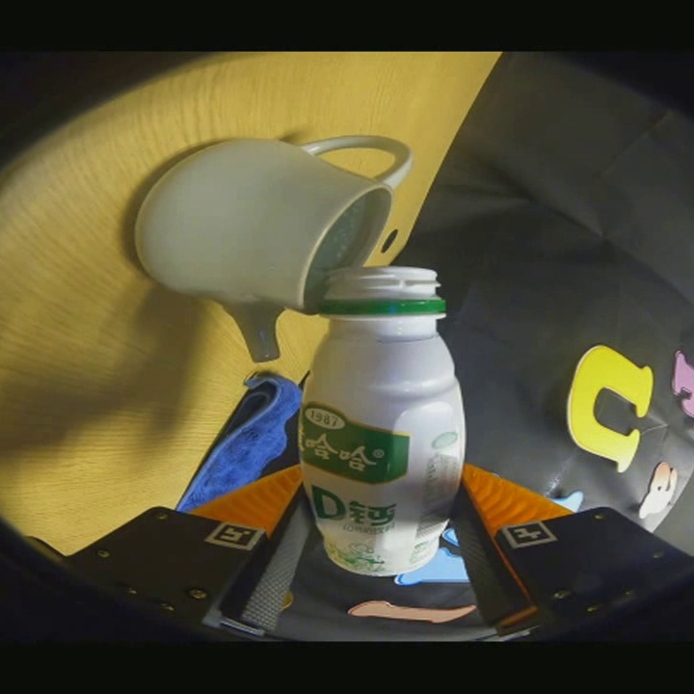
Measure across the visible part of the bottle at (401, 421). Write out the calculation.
Physical span ≈ 5.5 cm
Opposite edges: (299, 421), (464, 421)
Span in the image = 464 - 299 = 165 px
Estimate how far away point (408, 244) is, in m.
0.561
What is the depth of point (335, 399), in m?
0.085
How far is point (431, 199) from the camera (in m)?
0.531
